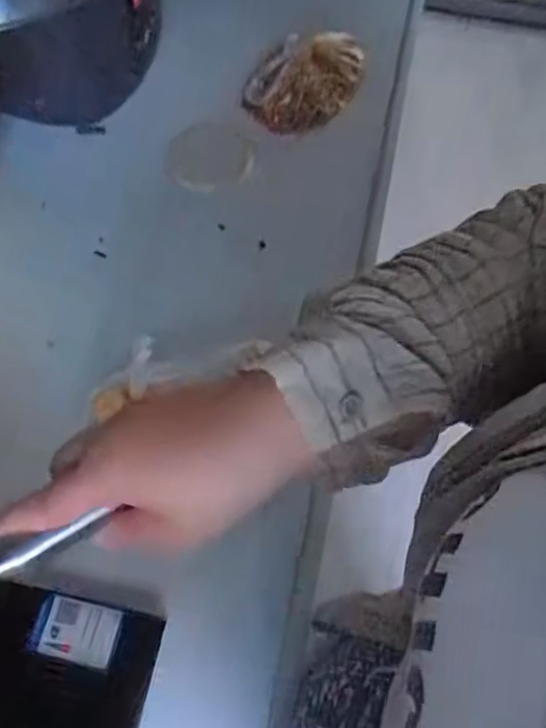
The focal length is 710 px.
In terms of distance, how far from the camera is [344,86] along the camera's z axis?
0.830 meters

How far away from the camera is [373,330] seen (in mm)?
327

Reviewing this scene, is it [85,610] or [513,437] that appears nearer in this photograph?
[513,437]

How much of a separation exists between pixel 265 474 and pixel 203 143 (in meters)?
0.535

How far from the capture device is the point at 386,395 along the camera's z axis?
1.044ft

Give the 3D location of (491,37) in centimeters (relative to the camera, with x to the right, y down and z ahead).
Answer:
(64.6, -96.6, 224.3)

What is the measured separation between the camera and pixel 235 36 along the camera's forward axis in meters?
1.354

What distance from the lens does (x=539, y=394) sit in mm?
275

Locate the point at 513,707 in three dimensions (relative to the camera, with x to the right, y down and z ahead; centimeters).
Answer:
(7.1, 10.2, 20.8)

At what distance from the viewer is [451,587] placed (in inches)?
9.77

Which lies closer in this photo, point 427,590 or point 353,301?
point 427,590

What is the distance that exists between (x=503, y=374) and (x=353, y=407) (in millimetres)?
77

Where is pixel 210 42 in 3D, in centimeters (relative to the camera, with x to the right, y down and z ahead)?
(-11.7, -58.1, 133.6)

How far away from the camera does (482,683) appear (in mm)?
219

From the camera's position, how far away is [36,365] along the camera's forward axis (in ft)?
2.800

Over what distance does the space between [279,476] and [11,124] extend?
60.1 centimetres

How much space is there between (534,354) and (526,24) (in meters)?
2.423

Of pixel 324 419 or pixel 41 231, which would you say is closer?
pixel 324 419

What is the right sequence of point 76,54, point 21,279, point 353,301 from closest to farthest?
point 353,301 < point 76,54 < point 21,279

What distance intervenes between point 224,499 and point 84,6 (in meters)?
0.565

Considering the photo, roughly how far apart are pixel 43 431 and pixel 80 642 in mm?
414

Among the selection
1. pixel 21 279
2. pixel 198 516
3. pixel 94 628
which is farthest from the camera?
pixel 21 279

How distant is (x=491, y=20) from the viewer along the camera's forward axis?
230.4cm
